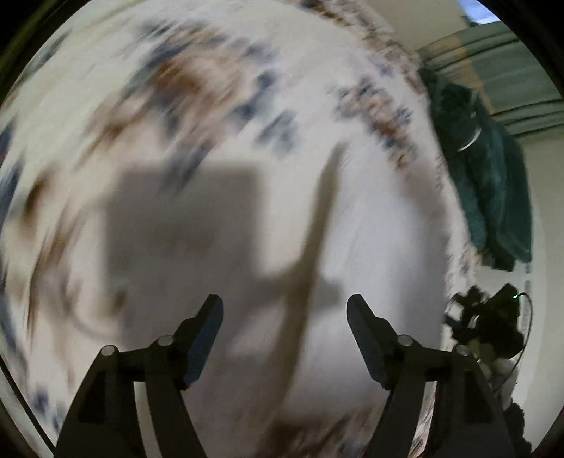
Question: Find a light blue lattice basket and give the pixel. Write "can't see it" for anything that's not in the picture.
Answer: can't see it

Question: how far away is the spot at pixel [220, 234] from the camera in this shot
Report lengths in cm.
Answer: 16.8

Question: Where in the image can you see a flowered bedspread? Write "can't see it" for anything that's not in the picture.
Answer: [183, 81]

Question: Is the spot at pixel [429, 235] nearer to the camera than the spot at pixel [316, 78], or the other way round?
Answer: spot at pixel [316, 78]

